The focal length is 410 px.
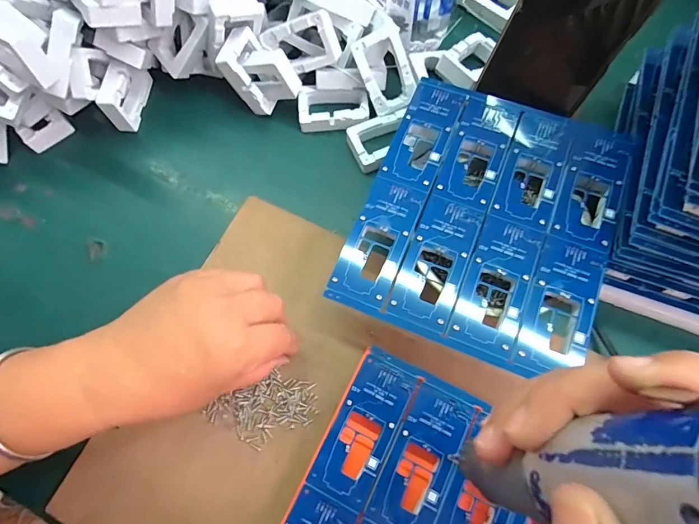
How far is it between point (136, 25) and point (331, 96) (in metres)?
0.163

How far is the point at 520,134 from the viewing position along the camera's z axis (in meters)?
0.297

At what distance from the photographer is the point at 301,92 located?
35.9cm

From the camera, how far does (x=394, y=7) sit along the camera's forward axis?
34.2cm

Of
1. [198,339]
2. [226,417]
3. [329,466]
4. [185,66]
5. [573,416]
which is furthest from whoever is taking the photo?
[185,66]

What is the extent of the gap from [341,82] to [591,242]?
9.36 inches

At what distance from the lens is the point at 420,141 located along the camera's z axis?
0.299 m

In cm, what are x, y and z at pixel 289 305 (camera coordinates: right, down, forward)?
(-4.5, 3.3, 30.7)

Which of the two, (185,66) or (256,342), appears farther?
(185,66)

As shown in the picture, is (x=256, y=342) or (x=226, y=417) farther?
(x=226, y=417)

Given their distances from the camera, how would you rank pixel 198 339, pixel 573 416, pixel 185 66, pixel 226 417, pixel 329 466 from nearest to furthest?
pixel 573 416 < pixel 198 339 < pixel 329 466 < pixel 226 417 < pixel 185 66

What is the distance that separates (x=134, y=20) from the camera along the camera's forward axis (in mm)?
317

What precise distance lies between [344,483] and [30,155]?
1.277ft

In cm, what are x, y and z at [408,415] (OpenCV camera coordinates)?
(3.9, 10.1, 26.8)

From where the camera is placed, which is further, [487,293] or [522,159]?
[522,159]

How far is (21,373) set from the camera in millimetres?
210

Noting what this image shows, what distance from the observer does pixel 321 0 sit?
0.317m

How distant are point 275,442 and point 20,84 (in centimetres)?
33.0

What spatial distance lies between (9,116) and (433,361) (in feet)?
1.246

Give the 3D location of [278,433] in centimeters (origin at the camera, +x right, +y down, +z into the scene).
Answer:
(-5.0, 12.0, 28.5)

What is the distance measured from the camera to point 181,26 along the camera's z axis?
1.164 feet

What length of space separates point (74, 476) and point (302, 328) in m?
0.183

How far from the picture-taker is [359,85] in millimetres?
358
